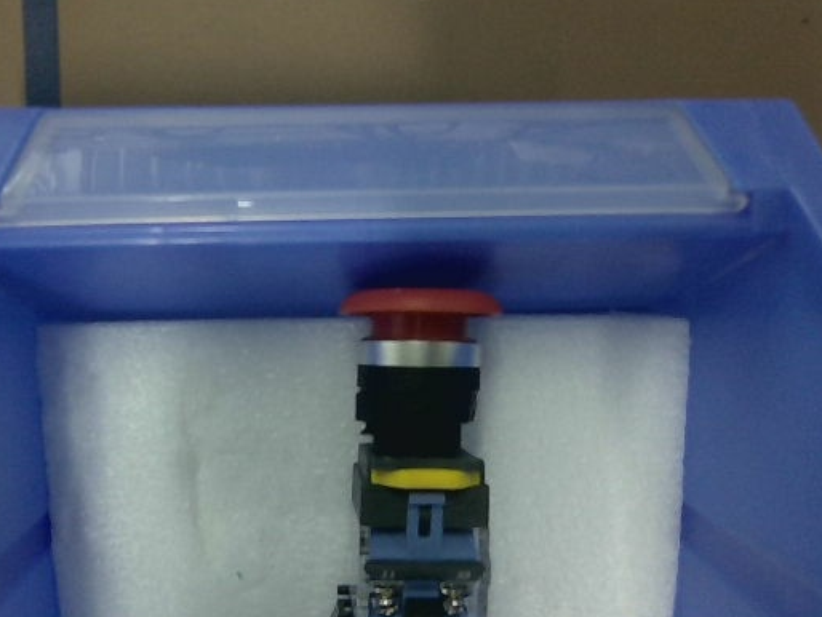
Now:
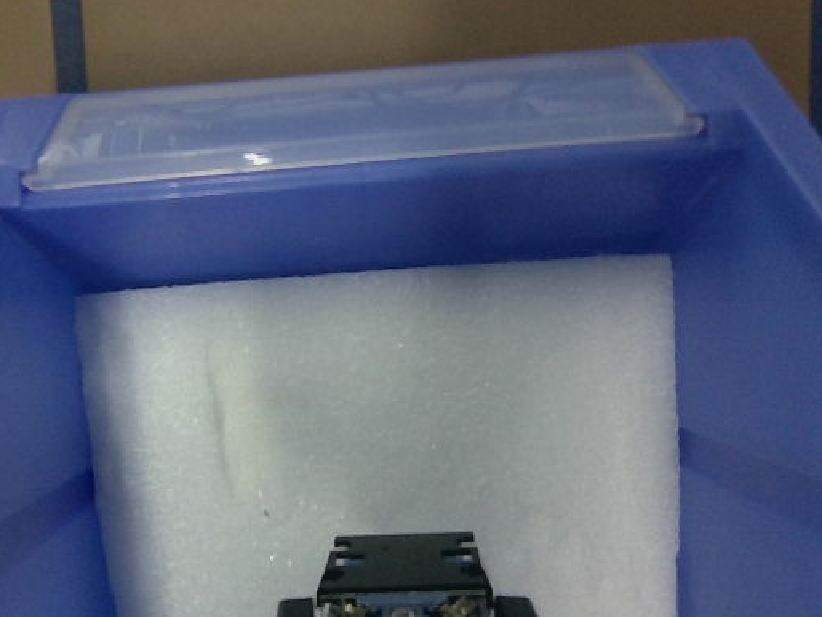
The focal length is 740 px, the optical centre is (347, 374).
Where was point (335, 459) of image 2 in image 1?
[317, 519]
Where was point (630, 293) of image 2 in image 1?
[643, 359]
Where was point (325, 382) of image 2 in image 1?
[311, 437]
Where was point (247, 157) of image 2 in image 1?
[237, 204]
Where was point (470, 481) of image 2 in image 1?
hidden
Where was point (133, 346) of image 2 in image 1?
[101, 386]
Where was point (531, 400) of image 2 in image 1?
[531, 467]
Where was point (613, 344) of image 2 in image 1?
[621, 412]
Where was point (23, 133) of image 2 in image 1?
out of view
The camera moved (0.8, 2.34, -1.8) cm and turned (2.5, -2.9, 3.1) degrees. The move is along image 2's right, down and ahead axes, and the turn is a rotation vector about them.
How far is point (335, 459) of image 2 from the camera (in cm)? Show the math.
Same point in image 1: (317, 519)
Lens distortion: small
With the camera's turn undone = (317, 519) rotated by (-2.5, 2.9, -3.1) degrees = (363, 553)
Disparity in y = 553 - 459 = 94 px
Pixels from centre = 553 - 374 = 179 px
Depth = (focal length * move down - pixels from centre * move ahead) / disparity = (740 * 2.34 - 179 * (-1.8)) / 94 = (1731.6 - (-322.2)) / 94 = 2053.8 / 94 = 21.8 cm
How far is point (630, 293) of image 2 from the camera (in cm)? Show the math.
Same point in image 1: (643, 359)
Lens distortion: small
With the camera's turn undone = (643, 359) rotated by (-2.5, 2.9, -3.1) degrees = (687, 374)
Disparity in y = 374 - 293 = 81 px
Pixels from centre = 374 - 374 = 0 px
Depth = (focal length * move down - pixels from centre * move ahead) / disparity = (740 * 2.34 - 0 * (-1.8)) / 81 = (1731.6 - 0) / 81 = 1731.6 / 81 = 21.4 cm
